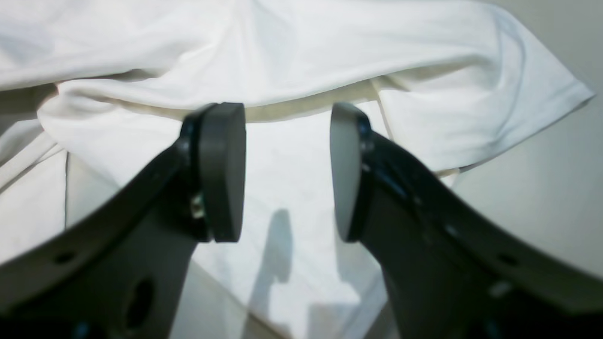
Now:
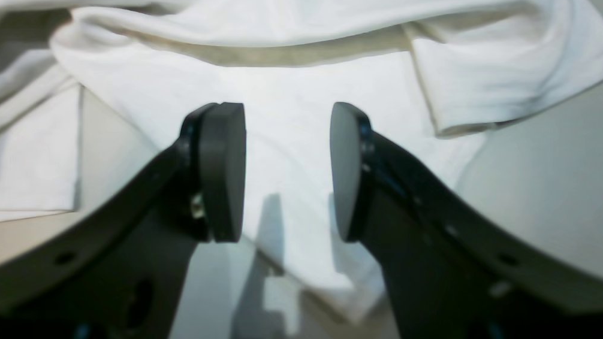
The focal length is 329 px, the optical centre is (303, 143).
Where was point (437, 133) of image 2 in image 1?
hidden
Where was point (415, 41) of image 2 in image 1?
[381, 92]
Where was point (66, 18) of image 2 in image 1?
[52, 92]
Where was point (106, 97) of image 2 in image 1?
[93, 162]
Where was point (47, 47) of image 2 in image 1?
[34, 117]
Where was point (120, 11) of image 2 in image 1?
[103, 82]
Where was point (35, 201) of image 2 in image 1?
hidden
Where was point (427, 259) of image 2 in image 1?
on the gripper
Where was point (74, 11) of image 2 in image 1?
[60, 85]
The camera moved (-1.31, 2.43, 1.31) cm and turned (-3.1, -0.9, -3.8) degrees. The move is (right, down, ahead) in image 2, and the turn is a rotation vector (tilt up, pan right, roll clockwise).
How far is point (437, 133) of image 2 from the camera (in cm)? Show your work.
Match in image 1: hidden, so can't triangulate
Depth ≈ 21.8 cm
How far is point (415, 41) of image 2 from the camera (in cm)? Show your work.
Match in image 1: (381, 92)
Lens distortion: small
Corrected for the turn = (381, 92) rotated by (3.1, 0.9, 3.8) degrees = (391, 79)
Shift in y = 79 - 41 = 38 px
Pixels from centre = 79 - 143 = -64 px
Depth = (focal length × move down - pixels from centre × move ahead) / shift = (329 × 2.43 - (-64) × 1.31) / 38 = (799.47 - (-83.84)) / 38 = 883.31 / 38 = 23.2 cm
